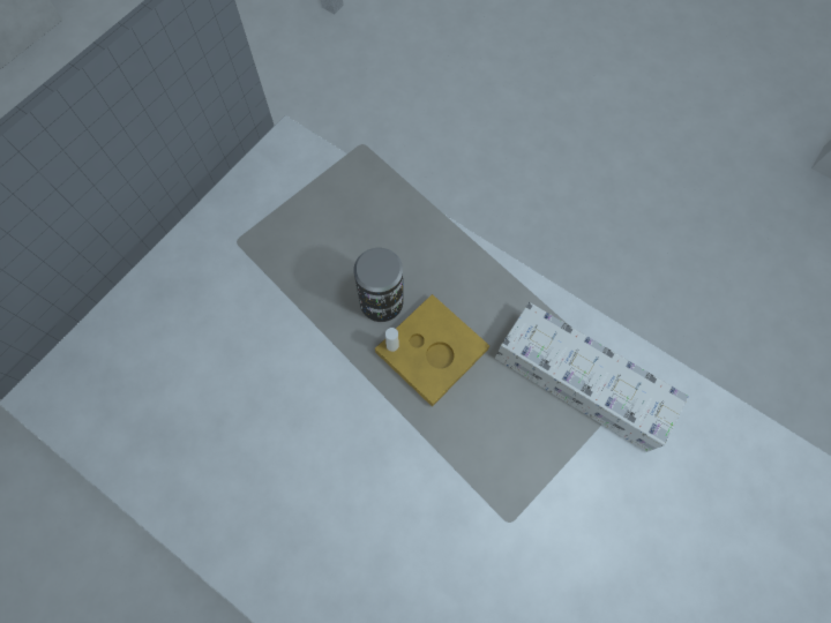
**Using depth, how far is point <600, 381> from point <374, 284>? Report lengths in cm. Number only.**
33.1

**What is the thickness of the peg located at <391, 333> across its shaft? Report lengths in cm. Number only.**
1.8

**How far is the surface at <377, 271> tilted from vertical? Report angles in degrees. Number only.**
90

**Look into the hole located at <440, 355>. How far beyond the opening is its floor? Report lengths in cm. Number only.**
1.2

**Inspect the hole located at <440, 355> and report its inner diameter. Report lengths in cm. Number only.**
4.0

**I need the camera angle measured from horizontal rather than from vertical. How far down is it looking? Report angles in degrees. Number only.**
69

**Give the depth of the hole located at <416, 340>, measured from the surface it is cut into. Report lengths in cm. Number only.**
0.9

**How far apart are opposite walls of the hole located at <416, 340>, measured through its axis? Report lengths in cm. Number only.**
2.2

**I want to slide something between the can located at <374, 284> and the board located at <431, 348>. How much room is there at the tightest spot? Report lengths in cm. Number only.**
1.7

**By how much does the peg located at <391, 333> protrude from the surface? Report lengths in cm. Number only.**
5.2

